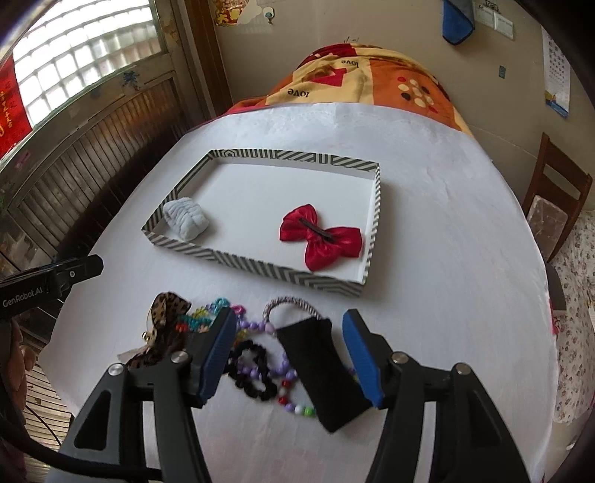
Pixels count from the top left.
> The leopard-print bow at [167, 316] is further than the black pouch at [324, 368] by how much?
0.051 m
> The light blue scrunchie at [186, 219] is further than the striped tray at [260, 264] by how much?
0.056 m
> The orange patterned blanket at [364, 82] is further than the red bow clip at [320, 238] by how much?
0.156 m
> The surface at [317, 145] is further than the black scrunchie at [249, 368] by how much?
0.198 m
> The surface at [164, 116] is further than the surface at [193, 252] by how much?
0.262 m
> How far into the scene is the surface at [242, 274], counting from the camera?
0.278 m
> Depth to the surface at [193, 130], please.
0.537 m
